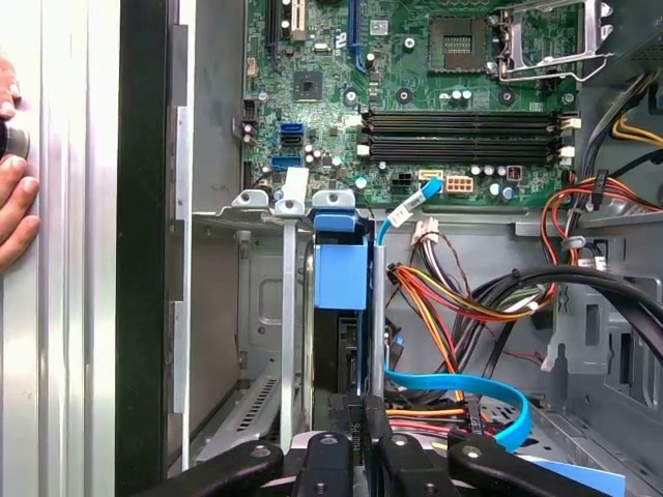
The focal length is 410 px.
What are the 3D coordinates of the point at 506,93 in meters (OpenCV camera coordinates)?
(0.130, -0.120, 0.303)

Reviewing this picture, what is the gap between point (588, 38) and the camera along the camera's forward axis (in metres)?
0.28

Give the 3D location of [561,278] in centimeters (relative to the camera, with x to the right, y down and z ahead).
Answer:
(13.9, 1.5, 24.5)

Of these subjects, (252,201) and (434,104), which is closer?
(252,201)

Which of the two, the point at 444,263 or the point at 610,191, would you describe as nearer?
the point at 610,191

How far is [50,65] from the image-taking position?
339mm

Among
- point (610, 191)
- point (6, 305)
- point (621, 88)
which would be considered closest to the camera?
point (610, 191)

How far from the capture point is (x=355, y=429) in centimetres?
13.5

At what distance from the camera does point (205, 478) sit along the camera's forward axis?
0.09m

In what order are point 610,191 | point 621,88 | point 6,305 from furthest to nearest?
point 6,305
point 621,88
point 610,191

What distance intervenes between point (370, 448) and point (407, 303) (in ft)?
0.70

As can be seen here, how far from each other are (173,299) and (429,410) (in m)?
0.17

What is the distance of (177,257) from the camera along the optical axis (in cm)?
16.4

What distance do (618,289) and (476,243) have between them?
111 millimetres

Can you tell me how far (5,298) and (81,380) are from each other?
95 millimetres

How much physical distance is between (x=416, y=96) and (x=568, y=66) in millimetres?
108

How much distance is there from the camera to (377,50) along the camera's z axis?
0.31 m

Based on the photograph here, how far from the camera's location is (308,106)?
1.022ft

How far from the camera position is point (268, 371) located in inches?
12.90

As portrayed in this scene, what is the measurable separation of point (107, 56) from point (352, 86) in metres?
0.21

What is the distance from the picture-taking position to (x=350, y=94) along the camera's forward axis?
1.010ft

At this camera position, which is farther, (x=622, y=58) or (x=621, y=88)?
(x=621, y=88)

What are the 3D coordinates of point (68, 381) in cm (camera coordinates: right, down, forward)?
(-22.3, 10.8, 34.3)
